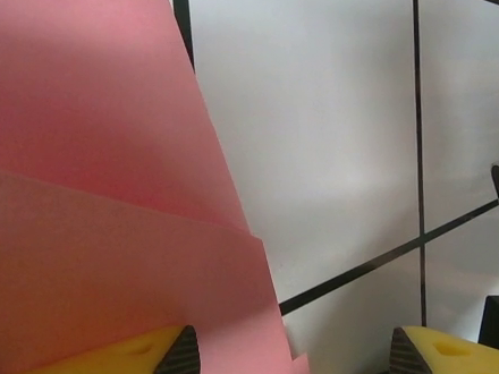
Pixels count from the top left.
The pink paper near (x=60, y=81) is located 68 millimeters from the end effector's fingertips.
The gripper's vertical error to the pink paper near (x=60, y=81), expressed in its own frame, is 54 millimeters up.
